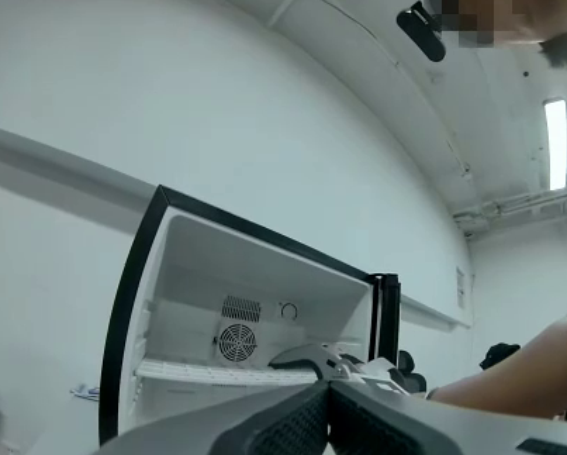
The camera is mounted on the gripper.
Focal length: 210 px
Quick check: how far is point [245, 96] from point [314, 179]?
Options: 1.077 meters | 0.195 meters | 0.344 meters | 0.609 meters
0.609 meters
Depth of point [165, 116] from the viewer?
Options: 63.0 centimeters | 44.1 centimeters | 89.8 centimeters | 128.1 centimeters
89.8 centimeters
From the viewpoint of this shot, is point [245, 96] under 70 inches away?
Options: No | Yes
Yes
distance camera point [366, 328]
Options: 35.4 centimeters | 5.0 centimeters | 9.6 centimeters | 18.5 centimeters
35.4 centimeters
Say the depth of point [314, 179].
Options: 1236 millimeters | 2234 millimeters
1236 millimeters
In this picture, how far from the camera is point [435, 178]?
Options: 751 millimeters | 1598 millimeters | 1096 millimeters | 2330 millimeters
2330 millimeters
